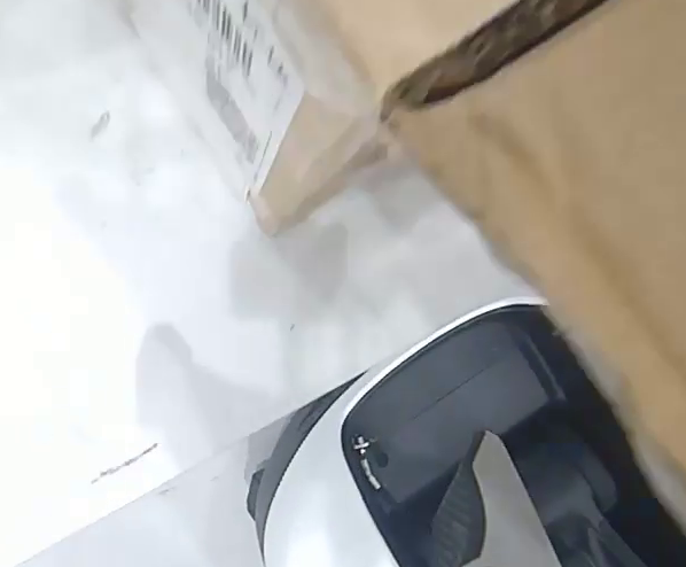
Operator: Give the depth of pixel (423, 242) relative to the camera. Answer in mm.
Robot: About 262 mm from the camera.
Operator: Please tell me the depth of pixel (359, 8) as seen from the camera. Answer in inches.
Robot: I'd say 3.6 in.
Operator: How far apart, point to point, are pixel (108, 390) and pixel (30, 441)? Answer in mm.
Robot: It comes to 45 mm.
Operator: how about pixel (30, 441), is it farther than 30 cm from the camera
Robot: no
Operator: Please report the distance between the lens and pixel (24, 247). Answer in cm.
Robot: Close to 22.2 cm.
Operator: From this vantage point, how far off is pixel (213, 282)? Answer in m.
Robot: About 0.241 m.
